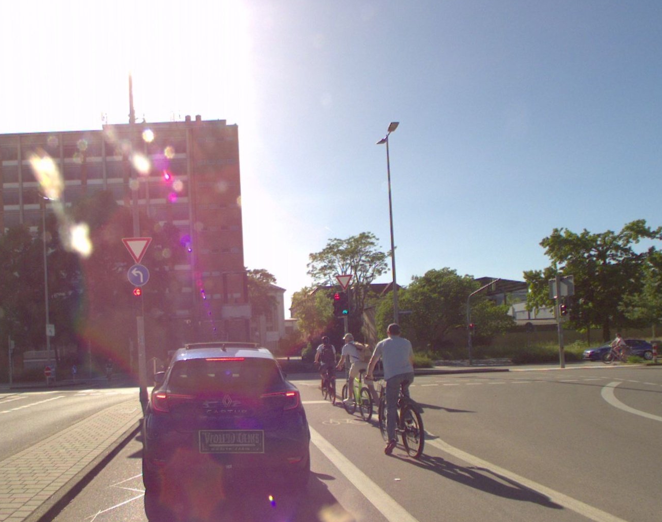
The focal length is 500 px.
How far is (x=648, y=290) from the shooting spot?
42.4 metres

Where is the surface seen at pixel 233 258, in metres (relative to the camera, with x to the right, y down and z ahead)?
(-16.06, -0.46, 79.57)

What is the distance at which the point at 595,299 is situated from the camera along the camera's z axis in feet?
162

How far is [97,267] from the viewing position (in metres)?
47.3

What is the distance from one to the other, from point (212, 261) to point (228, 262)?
2626mm

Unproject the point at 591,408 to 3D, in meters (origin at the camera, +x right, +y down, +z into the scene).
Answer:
(5.51, 3.29, 12.16)

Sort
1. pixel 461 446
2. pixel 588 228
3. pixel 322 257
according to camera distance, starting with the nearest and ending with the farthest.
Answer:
pixel 461 446 → pixel 588 228 → pixel 322 257

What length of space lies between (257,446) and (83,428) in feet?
16.0

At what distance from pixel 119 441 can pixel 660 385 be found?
15.0 m

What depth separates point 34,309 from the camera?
44183mm

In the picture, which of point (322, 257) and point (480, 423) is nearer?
point (480, 423)

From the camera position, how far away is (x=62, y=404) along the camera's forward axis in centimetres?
1361

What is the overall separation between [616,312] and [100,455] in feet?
164

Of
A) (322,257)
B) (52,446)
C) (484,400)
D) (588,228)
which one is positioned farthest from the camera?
(322,257)

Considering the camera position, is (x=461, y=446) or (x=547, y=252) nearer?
(x=461, y=446)

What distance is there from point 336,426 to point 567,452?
361cm

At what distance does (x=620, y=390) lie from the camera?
1514 cm

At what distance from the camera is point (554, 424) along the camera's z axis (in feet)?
32.3

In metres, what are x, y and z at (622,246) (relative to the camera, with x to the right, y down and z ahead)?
(25.70, -0.67, 54.06)

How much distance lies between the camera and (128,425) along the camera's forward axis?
8.36 metres

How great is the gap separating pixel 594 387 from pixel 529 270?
40.9m

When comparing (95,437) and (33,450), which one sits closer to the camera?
(33,450)

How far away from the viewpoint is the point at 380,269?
72780 millimetres
